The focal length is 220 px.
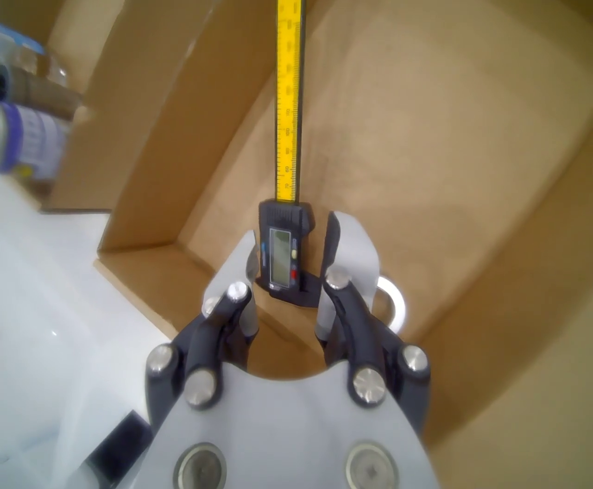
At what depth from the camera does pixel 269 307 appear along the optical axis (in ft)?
0.58

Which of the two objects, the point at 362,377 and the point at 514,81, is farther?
the point at 514,81

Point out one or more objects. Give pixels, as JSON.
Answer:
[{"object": "white ring", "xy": [396, 300]}]

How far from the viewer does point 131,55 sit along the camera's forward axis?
0.452 feet

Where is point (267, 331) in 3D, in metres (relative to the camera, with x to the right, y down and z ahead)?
(-0.017, 0.071, 0.168)

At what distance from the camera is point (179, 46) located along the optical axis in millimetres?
162

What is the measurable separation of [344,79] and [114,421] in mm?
379

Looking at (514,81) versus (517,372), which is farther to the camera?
(514,81)

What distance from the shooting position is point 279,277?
146mm

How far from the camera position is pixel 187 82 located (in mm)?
115

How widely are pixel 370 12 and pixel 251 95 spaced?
0.10 meters

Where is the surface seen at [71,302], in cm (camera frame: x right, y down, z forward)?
(-24.3, 7.2, 23.7)

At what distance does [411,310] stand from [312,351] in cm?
7.9

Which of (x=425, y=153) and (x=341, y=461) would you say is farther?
(x=425, y=153)

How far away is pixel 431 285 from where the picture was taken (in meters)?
0.15

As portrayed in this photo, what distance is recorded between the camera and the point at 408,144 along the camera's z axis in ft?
0.47

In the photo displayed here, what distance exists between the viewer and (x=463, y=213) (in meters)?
0.14

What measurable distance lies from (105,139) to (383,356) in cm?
21.4
